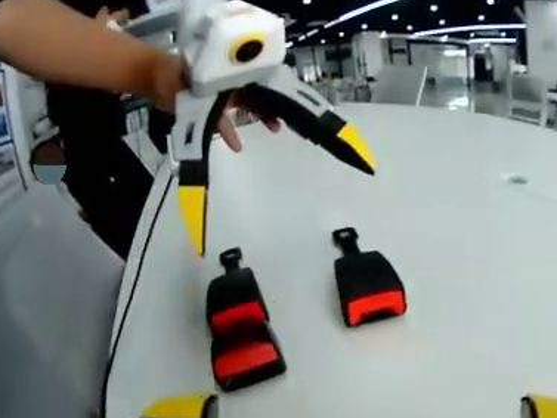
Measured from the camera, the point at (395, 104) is 1.50 metres away.
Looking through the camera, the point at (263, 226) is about 0.43 metres away.
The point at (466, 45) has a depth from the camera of 4.55 metres.
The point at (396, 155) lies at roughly 0.60 metres from the camera.
